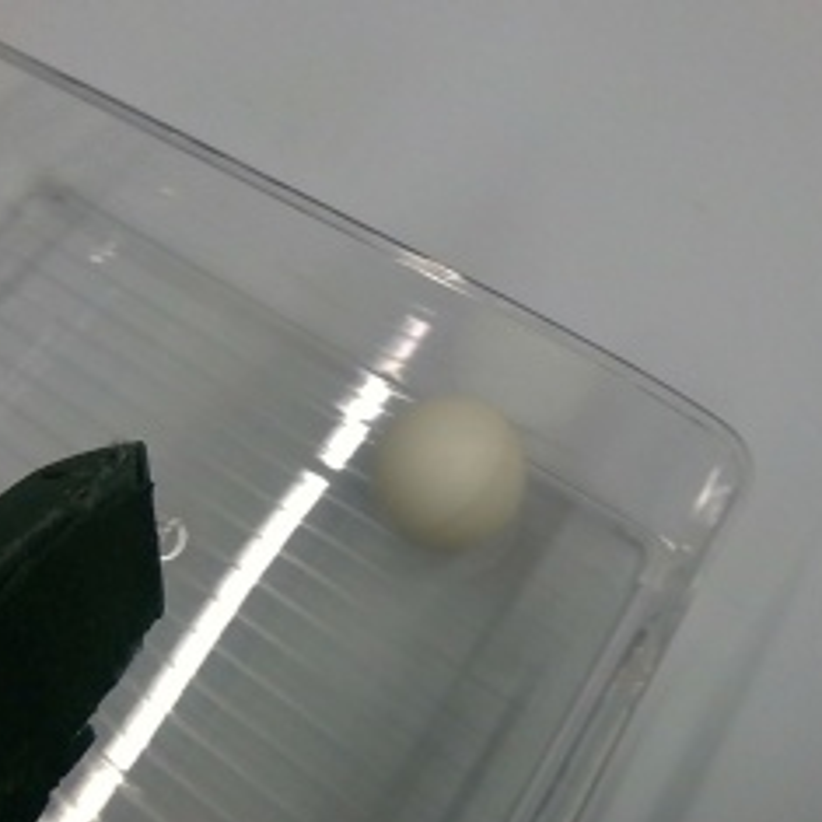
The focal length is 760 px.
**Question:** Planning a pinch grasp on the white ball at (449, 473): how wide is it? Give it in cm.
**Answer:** 3.8 cm

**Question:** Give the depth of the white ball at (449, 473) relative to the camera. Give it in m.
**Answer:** 0.187 m

